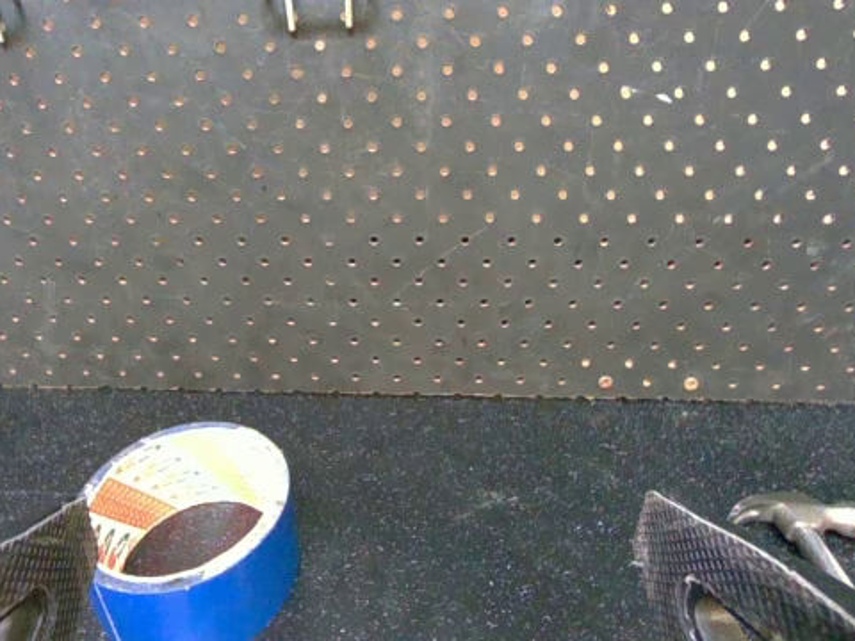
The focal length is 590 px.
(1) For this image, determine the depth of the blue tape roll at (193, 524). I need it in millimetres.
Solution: 290 millimeters
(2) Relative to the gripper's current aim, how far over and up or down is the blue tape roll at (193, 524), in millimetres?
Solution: 89 millimeters left, then 151 millimeters down
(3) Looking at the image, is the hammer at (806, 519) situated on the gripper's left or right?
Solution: Right
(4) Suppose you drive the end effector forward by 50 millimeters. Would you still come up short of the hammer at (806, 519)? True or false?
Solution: True
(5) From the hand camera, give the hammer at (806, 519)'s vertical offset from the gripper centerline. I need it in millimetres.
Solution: 128 millimeters down
